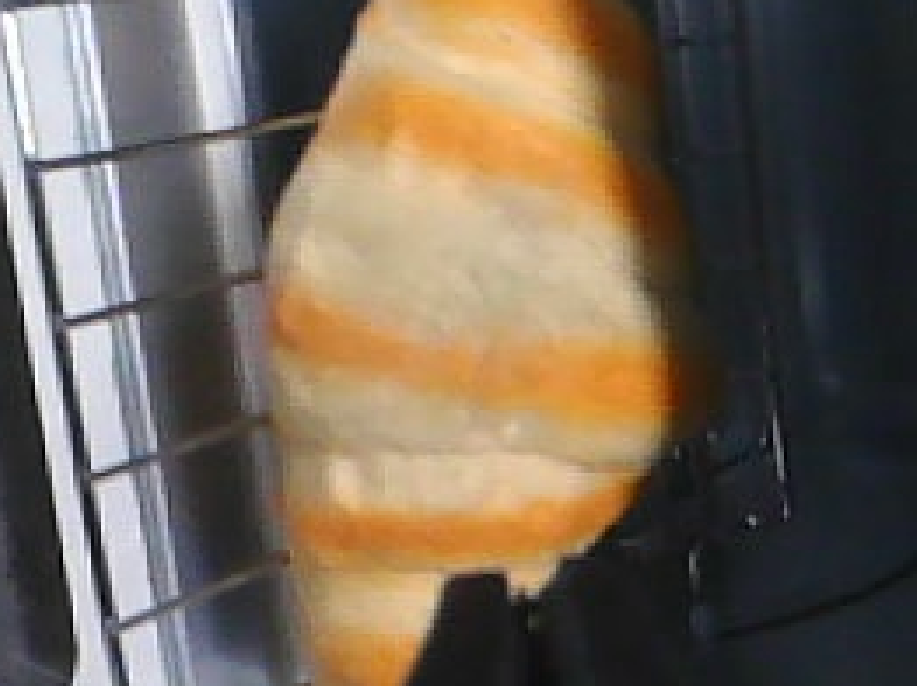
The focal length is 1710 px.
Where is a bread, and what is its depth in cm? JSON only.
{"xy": [481, 320], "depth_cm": 24.4}
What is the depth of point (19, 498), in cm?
31.6
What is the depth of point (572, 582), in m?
0.110
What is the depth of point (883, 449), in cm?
42.3
